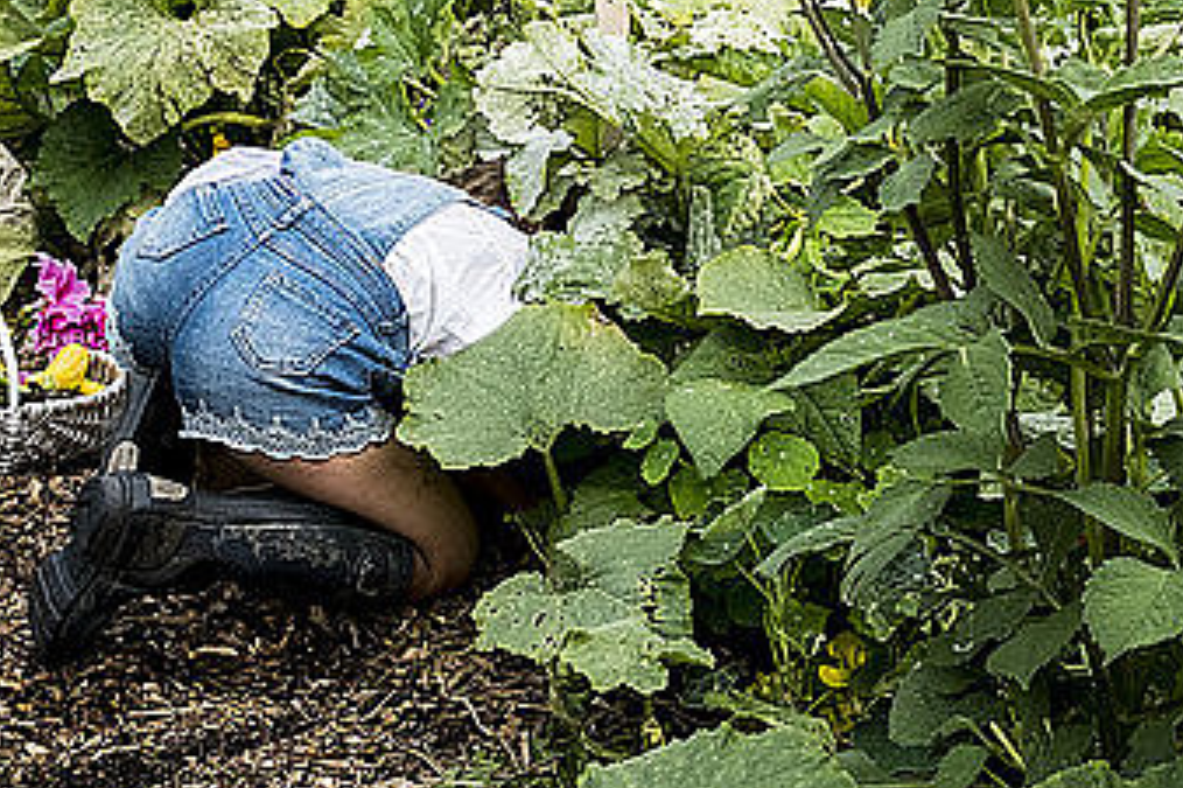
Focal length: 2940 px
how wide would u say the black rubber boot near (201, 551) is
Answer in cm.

About 9.2 centimeters.

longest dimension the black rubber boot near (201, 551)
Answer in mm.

About 377 millimeters.

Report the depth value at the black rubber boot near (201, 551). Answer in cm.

About 296.1 centimeters.

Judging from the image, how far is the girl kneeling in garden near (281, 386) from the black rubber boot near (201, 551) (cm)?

About 18.2 centimeters.

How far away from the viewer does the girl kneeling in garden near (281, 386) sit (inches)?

About 117.9 inches.

